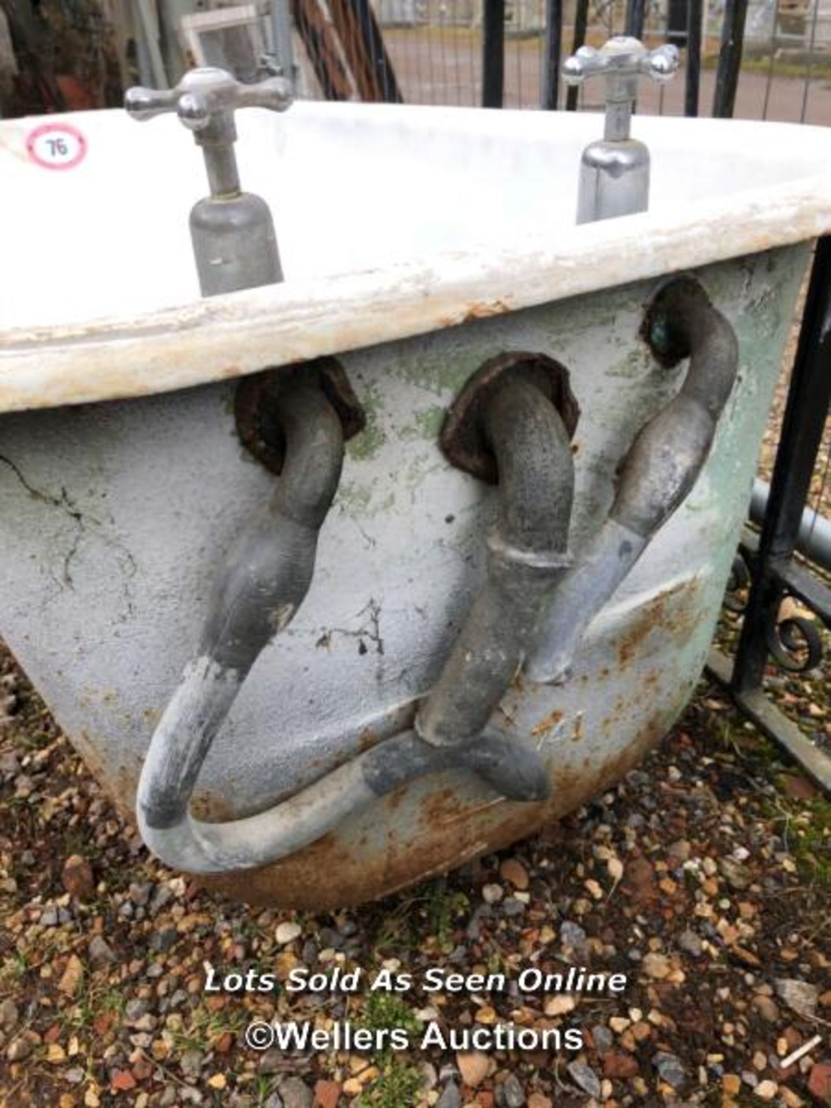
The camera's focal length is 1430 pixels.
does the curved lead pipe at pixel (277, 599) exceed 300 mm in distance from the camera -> yes
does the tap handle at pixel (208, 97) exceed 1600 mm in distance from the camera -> no
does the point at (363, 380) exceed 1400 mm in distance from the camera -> no
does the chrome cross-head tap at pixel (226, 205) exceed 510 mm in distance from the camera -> yes
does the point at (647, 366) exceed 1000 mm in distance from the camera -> no
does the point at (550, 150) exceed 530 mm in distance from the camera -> yes
